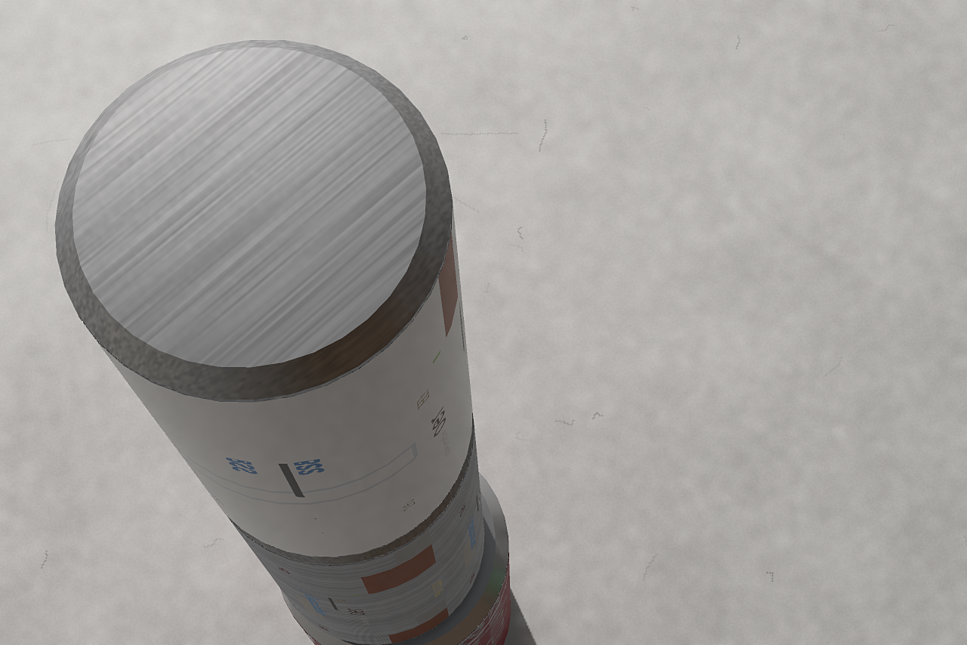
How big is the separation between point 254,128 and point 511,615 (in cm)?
35.7

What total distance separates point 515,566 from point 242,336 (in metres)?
0.359

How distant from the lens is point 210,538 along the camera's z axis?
23.21 inches

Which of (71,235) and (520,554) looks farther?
(520,554)

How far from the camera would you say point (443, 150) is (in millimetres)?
649

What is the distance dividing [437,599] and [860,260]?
27.9cm

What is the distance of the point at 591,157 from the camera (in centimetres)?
64.6

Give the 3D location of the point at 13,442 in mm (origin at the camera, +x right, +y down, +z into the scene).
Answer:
(-187, 48, 606)

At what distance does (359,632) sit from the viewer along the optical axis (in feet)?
1.443

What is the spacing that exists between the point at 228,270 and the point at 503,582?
25.3 cm

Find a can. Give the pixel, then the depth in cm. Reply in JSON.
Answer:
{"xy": [279, 287], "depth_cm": 24.2}

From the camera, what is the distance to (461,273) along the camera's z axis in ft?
2.060

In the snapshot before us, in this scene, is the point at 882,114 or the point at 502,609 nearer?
the point at 502,609

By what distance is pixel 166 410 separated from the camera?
25.9 centimetres

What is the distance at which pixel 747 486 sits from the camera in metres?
0.592

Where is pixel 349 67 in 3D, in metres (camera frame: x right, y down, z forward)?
(-0.023, -0.043, 0.258)

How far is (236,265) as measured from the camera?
24.4 centimetres
